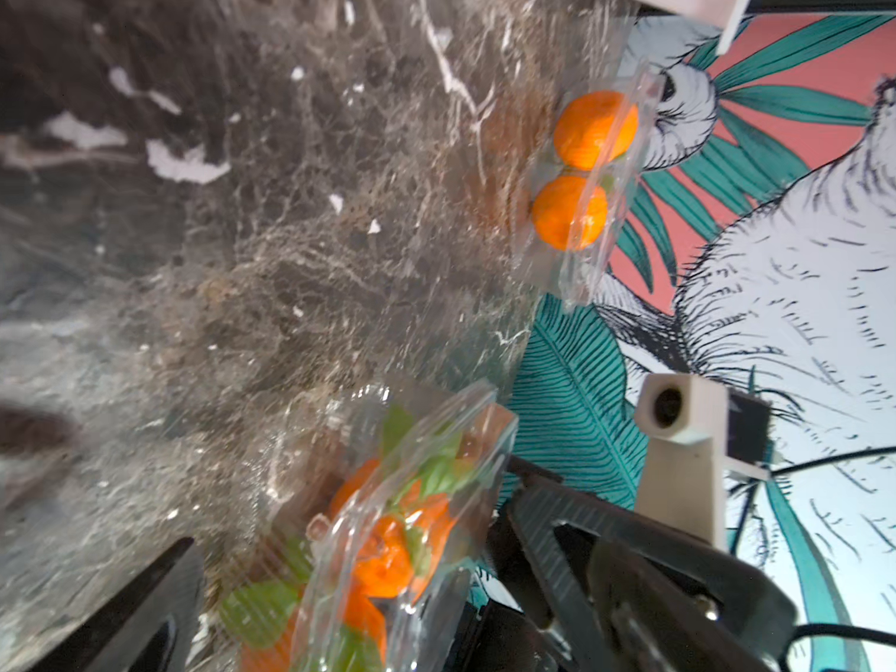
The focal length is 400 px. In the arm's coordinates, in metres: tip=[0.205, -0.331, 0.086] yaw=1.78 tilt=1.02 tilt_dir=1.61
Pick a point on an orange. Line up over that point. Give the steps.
Orange: pixel (554, 205)
Spot straight below the gripper: (202, 431)
Offset right in the picture ≈ 0.321 m
Offset up in the picture ≈ -0.018 m, ignoring height (the point only appears above the landing spot because of the viewpoint)
Picture right, in the arm's axes = (cos(yaw), sin(yaw)) = (cos(1.78), sin(1.78)) = (-0.208, 0.978)
Picture up, in the arm's axes = (-sin(yaw), cos(yaw)) = (-0.978, -0.208)
Move = offset right × picture right + offset up × picture up = 0.321 × (-0.208, 0.978) + (-0.018) × (-0.978, -0.208) = (-0.049, 0.318) m
Goal = tip + move = (0.205, -0.331) + (-0.049, 0.318) = (0.156, -0.013) m
Distance to move = √((-0.049)² + 0.318²) = 0.322 m
Lined up to begin with (within 0.02 m)? 0.322 ≥ 0.02, so no
